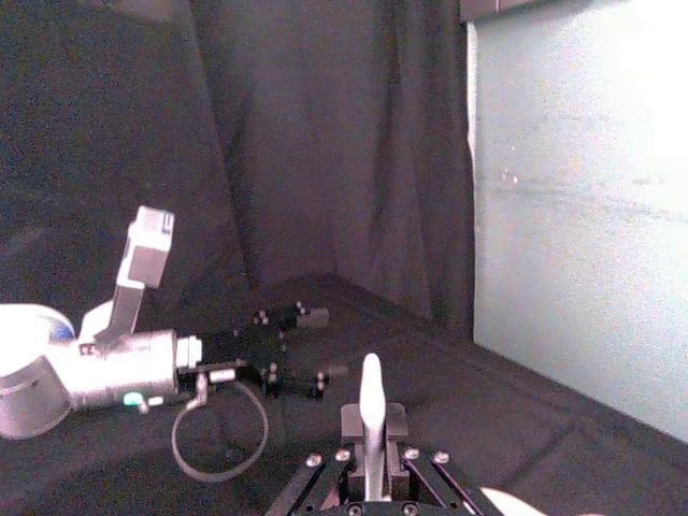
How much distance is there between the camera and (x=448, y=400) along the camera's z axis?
1.595 feet

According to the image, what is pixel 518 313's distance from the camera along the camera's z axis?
0.875 meters

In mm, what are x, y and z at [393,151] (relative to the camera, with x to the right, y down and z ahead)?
(102, -218, 855)

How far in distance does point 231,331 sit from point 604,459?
371mm

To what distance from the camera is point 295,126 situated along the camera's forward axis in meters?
0.790

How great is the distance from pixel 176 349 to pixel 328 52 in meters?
0.611

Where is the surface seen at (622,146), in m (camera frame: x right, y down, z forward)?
(0.428, -0.172, 0.642)

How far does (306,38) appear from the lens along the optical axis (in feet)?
2.445

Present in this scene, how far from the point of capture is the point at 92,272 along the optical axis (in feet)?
2.333

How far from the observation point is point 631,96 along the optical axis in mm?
616

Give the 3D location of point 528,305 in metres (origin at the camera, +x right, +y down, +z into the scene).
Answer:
(0.373, 0.095, 0.851)

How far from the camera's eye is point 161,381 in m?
0.360

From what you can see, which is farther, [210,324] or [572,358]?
[572,358]

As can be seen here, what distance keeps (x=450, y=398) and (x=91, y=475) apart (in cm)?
38.4

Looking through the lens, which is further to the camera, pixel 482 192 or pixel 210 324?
pixel 482 192

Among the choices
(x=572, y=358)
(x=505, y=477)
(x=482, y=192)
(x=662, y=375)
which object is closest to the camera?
(x=505, y=477)

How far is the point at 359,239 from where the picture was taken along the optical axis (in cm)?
90.6

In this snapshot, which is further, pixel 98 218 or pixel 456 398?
pixel 98 218

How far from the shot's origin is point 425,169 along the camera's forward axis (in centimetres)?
86.8

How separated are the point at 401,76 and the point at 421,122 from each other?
0.308ft

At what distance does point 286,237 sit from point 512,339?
0.526 m

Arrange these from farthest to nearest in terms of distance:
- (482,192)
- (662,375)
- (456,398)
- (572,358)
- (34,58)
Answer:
1. (482,192)
2. (572,358)
3. (662,375)
4. (34,58)
5. (456,398)

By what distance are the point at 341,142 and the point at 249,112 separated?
0.182 metres
